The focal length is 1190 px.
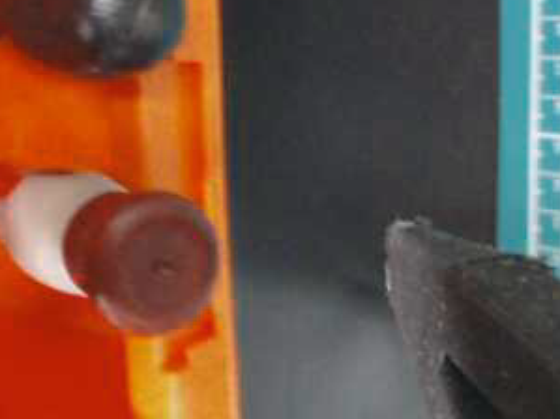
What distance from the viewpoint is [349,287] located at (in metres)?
0.382

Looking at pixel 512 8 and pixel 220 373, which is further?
pixel 512 8

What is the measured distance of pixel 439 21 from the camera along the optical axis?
13.51 inches

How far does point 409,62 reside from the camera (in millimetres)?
353

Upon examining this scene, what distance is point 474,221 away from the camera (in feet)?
1.132

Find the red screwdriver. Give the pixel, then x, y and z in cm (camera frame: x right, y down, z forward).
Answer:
(115, 257), at (-2.1, 0.6, 15.5)

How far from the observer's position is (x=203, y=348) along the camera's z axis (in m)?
0.198

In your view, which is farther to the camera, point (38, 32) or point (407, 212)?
point (407, 212)

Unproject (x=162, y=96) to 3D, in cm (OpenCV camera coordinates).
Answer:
(-1.9, -1.8, 19.0)

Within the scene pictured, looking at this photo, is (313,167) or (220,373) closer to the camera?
(220,373)

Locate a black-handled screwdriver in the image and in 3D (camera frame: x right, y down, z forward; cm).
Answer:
[85,4], at (-2.5, -2.7, 15.4)

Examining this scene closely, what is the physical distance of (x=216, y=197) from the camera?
7.72 inches

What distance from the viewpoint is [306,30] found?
378mm

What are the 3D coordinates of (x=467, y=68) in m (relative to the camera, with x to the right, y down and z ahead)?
(0.052, -0.040, 0.339)

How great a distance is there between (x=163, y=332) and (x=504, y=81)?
19.1 cm

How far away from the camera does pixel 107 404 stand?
22.5cm

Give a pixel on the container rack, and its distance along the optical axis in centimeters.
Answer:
(167, 43), 15.8 centimeters

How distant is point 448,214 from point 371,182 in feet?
0.097

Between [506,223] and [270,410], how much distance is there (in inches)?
4.90

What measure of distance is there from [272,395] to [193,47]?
24.4 centimetres
